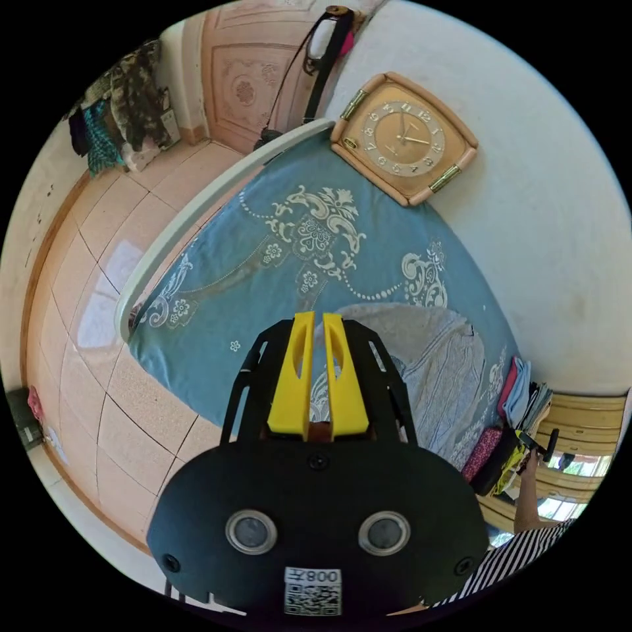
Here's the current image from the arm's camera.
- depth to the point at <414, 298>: 0.48m
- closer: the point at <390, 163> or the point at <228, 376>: the point at <228, 376>
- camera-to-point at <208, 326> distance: 0.33m
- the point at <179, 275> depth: 0.31m
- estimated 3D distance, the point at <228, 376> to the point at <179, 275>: 0.23m
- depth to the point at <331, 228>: 0.41m
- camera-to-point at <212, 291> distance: 0.33m
